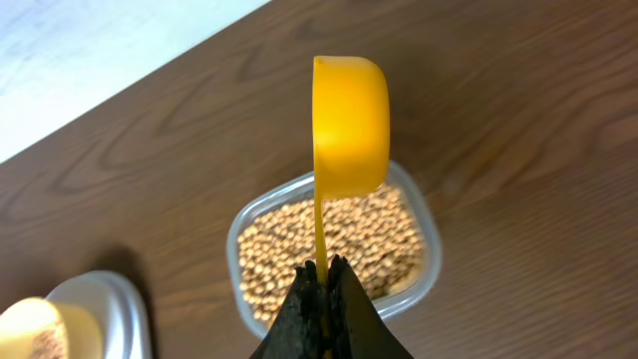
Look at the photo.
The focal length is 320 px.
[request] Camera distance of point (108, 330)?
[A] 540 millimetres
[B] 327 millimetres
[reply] B
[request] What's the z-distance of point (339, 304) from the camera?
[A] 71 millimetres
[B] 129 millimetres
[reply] A
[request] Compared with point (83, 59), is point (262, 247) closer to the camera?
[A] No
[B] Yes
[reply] B
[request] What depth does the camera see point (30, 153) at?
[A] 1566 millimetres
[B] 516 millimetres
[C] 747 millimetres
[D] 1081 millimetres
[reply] B
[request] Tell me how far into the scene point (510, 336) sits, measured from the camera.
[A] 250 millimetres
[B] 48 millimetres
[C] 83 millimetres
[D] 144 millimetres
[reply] A
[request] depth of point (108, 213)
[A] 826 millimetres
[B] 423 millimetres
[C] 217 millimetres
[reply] B
